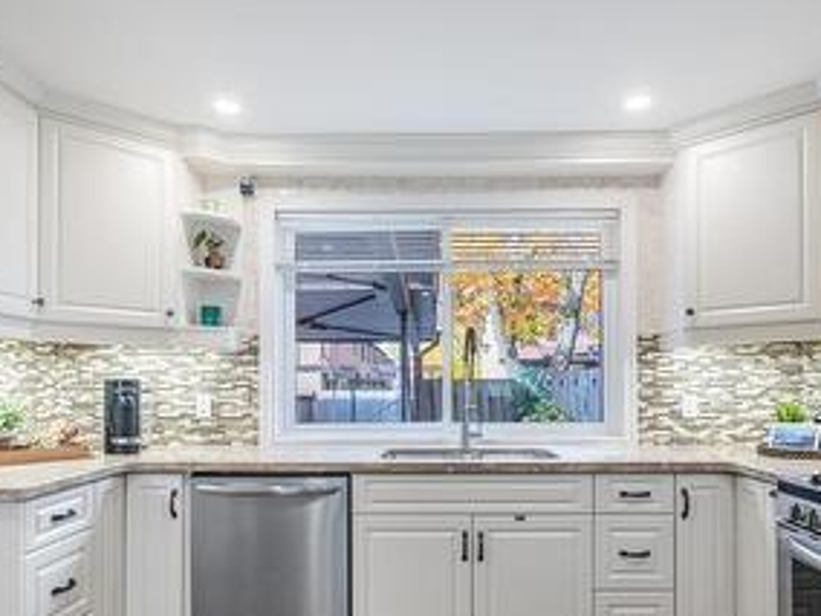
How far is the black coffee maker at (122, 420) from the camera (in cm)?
331.4
